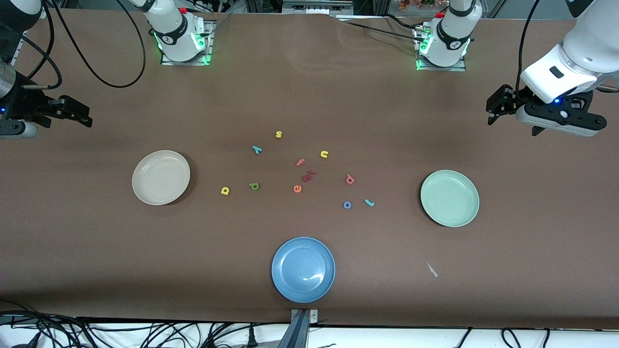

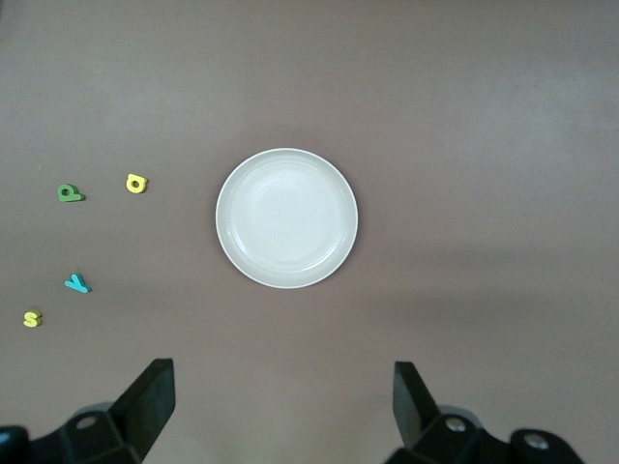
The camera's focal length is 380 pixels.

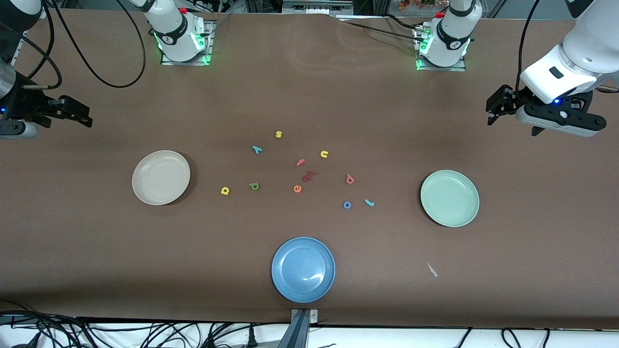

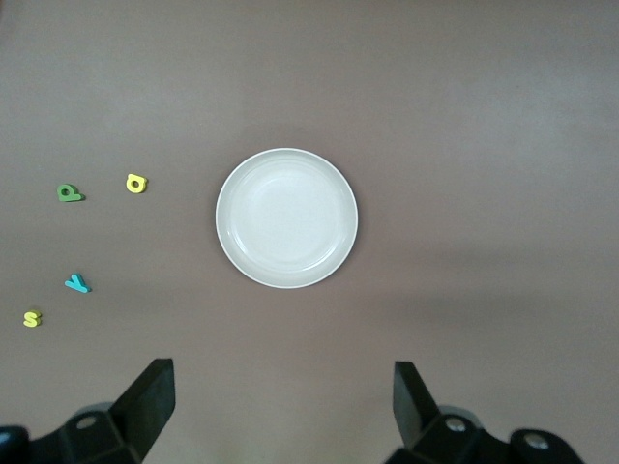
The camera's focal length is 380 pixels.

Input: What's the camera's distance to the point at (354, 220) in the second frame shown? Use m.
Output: 0.525 m
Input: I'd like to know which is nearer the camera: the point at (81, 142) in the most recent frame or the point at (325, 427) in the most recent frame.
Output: the point at (81, 142) in the most recent frame
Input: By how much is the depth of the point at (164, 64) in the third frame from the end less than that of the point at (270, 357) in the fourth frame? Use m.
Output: 0.080 m
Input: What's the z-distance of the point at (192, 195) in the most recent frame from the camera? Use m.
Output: 0.541 m
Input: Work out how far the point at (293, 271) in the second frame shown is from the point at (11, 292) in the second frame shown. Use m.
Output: 0.438 m
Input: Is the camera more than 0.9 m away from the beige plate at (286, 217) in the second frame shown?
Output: no
